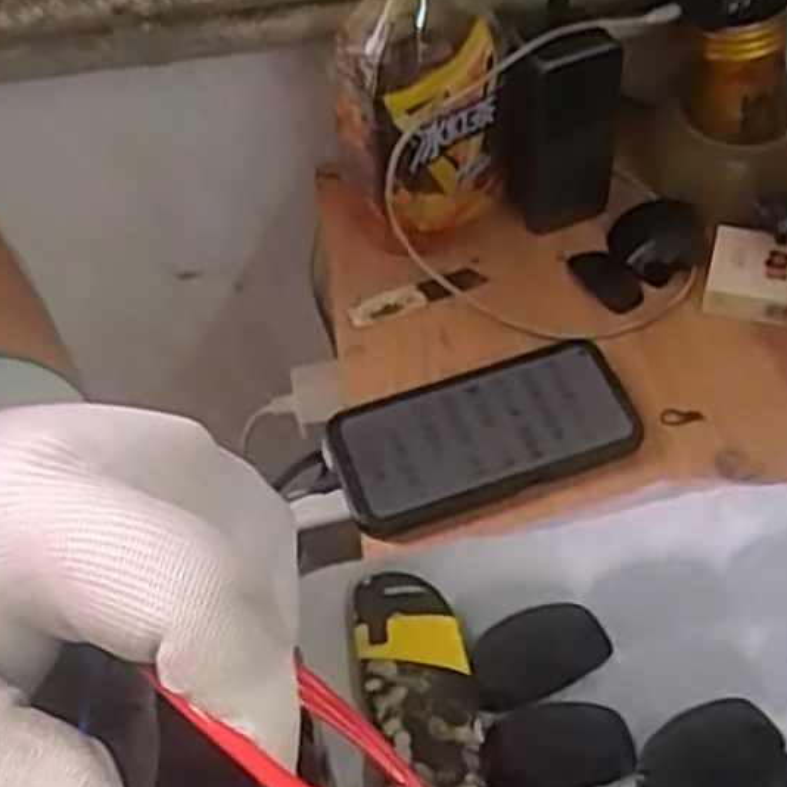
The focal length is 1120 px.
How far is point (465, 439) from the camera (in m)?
0.61
